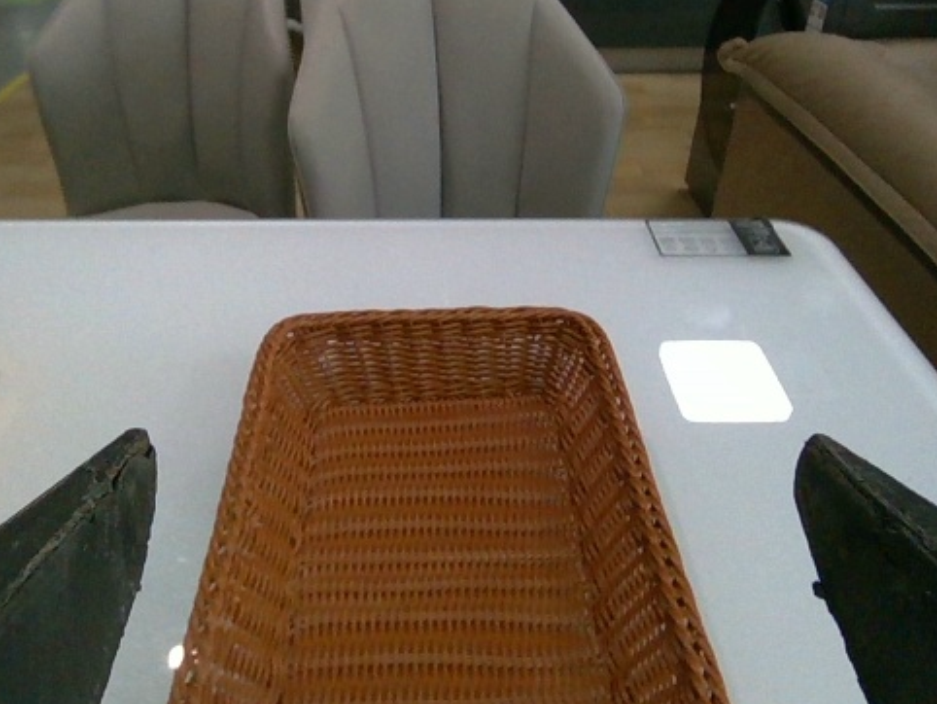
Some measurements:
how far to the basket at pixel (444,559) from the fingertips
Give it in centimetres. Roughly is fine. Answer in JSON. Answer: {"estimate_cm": 39}
